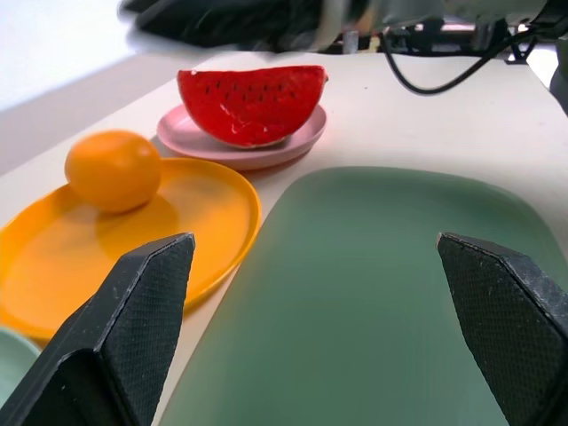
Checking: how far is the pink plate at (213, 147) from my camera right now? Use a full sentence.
The camera sees the pink plate at (213, 147) at a depth of 38.5 cm.
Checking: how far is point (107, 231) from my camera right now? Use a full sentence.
The camera sees point (107, 231) at a depth of 27.9 cm.
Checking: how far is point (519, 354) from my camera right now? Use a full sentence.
The camera sees point (519, 354) at a depth of 6.6 cm.
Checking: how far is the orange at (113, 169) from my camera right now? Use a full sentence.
The camera sees the orange at (113, 169) at a depth of 27.0 cm.
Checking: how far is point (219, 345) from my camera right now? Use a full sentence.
The camera sees point (219, 345) at a depth of 19.7 cm.
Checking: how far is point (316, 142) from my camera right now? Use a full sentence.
The camera sees point (316, 142) at a depth of 37.3 cm.
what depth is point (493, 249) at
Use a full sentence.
The range from the camera to point (493, 249) is 7.7 cm.
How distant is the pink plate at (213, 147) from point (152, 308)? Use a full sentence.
Measured in 3D, the distance from point (152, 308) to the pink plate at (213, 147) is 33.0 cm.
